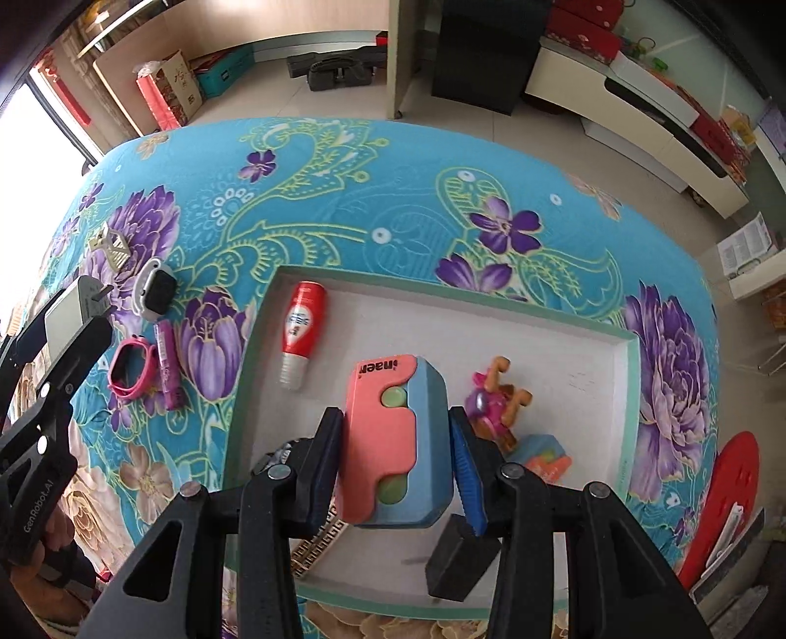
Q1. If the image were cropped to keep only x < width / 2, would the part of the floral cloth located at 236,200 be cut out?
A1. No.

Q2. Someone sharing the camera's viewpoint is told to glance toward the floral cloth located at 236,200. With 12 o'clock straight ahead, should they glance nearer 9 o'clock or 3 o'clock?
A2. 9 o'clock.

